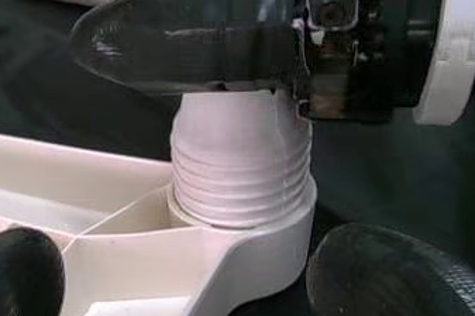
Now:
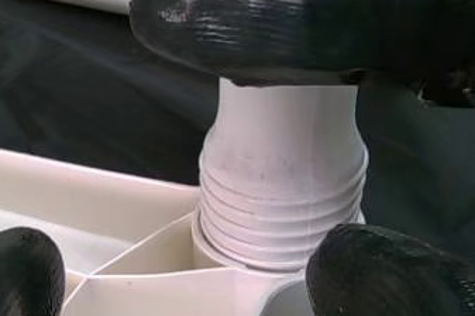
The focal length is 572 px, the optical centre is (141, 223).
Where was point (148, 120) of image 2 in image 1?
[142, 109]
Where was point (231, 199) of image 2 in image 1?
[197, 168]
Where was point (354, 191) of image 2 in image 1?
[302, 155]
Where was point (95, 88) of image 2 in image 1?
[94, 81]
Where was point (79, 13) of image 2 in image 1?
[82, 12]
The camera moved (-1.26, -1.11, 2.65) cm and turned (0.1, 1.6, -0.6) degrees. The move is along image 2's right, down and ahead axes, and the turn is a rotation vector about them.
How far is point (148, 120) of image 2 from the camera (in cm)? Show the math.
Match in image 1: (142, 109)
Lens distortion: small
Without the rotation = (142, 109) rotated by (-0.1, -1.6, 0.6) degrees = (127, 110)
Parallax in x = 127 - 148 = -21 px
Pixels from centre = 127 - 141 = -14 px
Depth = (focal length * move right - pixels from centre * move ahead) / parallax = (572 * (-1.26) - (-14) * 2.65) / (-21) = (-720.72 - (-37.1)) / (-21) = -683.62 / (-21) = 32.6 cm
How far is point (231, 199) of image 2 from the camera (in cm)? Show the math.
Match in image 1: (197, 168)
Lens distortion: small
Without the rotation = (197, 168) rotated by (-0.1, -1.6, 0.6) degrees = (181, 170)
Parallax in x = 181 - 231 = -50 px
Pixels from centre = 181 - 141 = 40 px
Depth = (focal length * move right - pixels from centre * move ahead) / parallax = (572 * (-1.26) - 40 * 2.65) / (-50) = (-720.72 - 106) / (-50) = -826.72 / (-50) = 16.5 cm
